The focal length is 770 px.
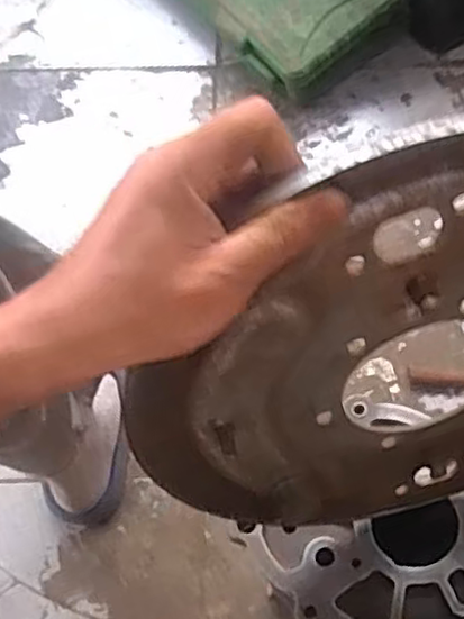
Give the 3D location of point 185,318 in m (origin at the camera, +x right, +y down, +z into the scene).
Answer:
(-0.016, 0.004, 0.288)

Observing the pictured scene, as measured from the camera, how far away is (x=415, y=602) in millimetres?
489

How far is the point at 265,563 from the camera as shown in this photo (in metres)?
0.518

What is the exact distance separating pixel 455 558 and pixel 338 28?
0.708 metres

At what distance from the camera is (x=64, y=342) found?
0.291 meters

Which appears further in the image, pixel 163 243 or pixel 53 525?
pixel 53 525

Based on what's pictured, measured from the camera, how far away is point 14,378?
295 millimetres

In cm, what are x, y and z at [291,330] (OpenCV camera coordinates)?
(2.7, 1.0, 33.9)

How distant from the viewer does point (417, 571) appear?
0.498 metres

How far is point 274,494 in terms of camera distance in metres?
0.441

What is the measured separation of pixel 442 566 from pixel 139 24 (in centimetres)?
85.7

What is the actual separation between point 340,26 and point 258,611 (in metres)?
0.700

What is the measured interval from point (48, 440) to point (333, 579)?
9.95 inches

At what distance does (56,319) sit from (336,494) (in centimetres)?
24.1

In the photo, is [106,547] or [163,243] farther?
[106,547]

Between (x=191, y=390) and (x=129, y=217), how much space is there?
10.4 centimetres

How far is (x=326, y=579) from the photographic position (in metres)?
0.504

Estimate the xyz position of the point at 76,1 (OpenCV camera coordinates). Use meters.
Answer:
(-0.206, -0.418, 1.153)

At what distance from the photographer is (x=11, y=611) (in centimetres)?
77.3

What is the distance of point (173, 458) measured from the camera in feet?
1.321
